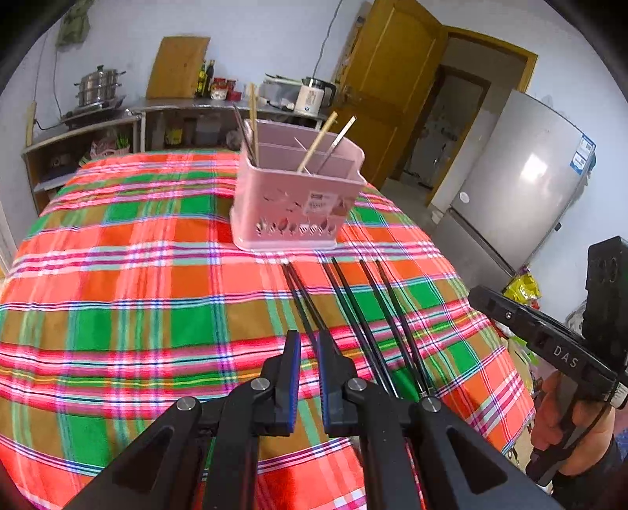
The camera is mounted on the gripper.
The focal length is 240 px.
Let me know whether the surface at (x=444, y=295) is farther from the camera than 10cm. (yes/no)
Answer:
yes
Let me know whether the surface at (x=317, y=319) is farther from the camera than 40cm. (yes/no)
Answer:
no
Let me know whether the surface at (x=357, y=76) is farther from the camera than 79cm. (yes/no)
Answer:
yes
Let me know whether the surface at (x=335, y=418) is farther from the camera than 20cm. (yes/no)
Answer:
no
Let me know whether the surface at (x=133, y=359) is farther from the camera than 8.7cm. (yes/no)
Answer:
yes
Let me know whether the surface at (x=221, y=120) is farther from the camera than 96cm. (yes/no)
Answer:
yes
